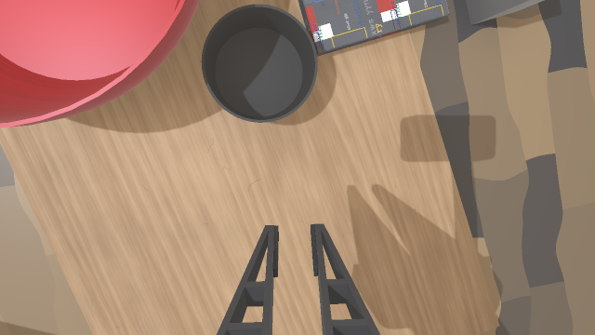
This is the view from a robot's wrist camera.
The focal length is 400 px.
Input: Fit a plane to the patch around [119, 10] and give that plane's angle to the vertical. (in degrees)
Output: About 90 degrees
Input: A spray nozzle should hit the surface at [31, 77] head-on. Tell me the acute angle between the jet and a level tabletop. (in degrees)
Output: About 29 degrees
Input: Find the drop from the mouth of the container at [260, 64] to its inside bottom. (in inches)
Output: About 1.8 in
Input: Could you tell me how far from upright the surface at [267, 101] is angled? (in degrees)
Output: About 90 degrees
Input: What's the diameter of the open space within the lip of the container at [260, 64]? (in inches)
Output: About 2.5 in
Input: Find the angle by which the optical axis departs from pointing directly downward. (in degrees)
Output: About 9 degrees
